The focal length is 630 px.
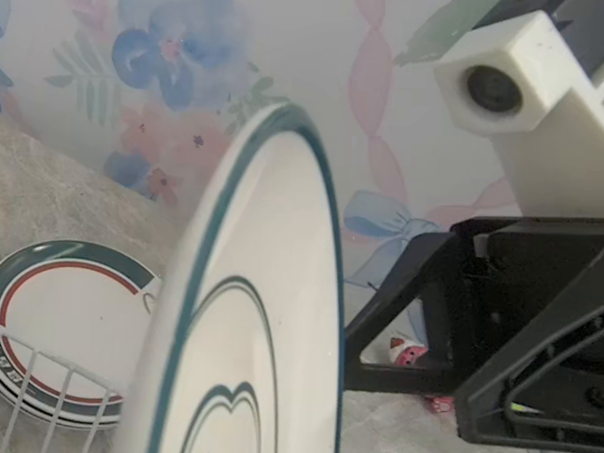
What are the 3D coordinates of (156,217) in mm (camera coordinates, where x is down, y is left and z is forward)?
(-9, 154, 672)

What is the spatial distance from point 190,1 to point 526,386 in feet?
1.67

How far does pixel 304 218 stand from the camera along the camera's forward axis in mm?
177

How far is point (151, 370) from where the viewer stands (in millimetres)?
81

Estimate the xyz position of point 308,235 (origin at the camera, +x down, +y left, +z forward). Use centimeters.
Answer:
(0.3, 0.0, 18.2)

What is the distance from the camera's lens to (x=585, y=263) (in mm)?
262

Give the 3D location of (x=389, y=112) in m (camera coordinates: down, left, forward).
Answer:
(-0.098, -0.070, 0.658)

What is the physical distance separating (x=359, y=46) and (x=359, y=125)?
71 millimetres

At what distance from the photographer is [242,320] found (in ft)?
0.55

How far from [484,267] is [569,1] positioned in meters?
0.10

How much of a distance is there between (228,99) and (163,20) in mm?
102

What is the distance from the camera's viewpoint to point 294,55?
25.38 inches

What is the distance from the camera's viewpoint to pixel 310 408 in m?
0.21

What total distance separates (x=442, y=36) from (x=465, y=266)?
36.1 centimetres

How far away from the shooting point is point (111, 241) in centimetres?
61.3

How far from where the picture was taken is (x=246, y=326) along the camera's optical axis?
0.17 m

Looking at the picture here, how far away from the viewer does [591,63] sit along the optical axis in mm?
259
